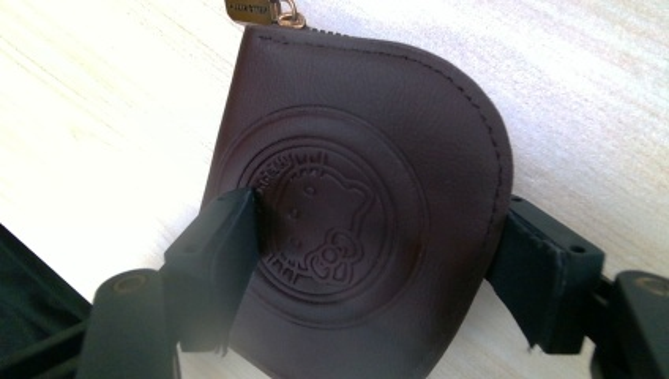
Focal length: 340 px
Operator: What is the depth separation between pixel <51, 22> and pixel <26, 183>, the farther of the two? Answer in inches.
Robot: Roughly 0.9 inches farther from the camera.
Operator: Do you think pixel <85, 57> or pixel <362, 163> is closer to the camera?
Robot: Looks like pixel <362, 163>.
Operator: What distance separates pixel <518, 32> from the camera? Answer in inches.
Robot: Somewhere near 3.8 inches.
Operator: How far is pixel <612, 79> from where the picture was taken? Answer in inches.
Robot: About 3.7 inches from the camera.
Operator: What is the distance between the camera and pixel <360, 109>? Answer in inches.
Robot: It's 3.4 inches away.
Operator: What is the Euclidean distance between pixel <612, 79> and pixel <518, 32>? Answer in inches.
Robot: Roughly 1.1 inches.
